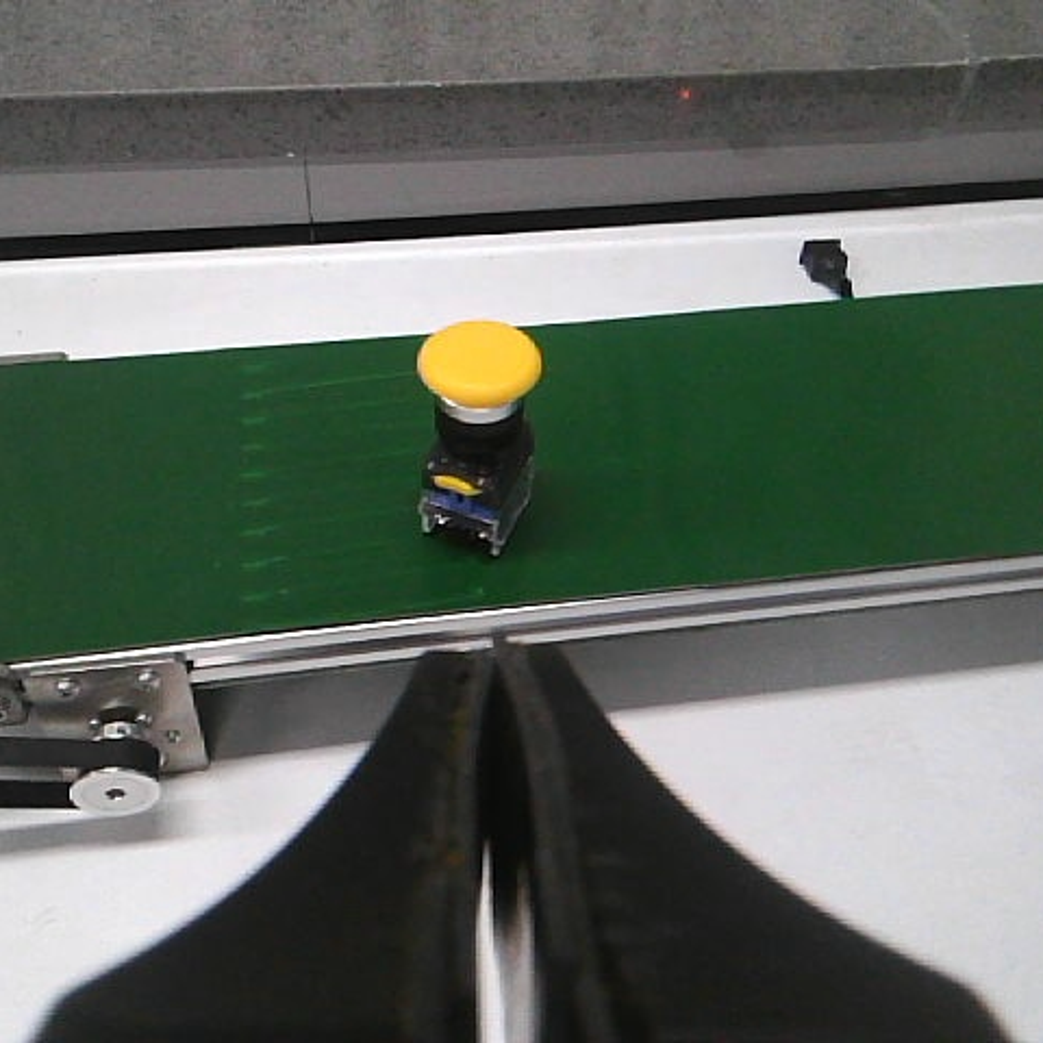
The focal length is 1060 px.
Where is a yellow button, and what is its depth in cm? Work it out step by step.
Position in the image: (479, 363)
Edges: (418, 363), (539, 363)
Size in pixels = 539 − 418 = 121 px
Real size ≈ 3.7 cm
Depth = focal length × real size ÷ size in pixels = 1060 × 3.7 ÷ 121 = 32.4 cm
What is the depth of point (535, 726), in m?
0.098
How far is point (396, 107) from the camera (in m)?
0.565
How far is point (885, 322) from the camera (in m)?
0.466
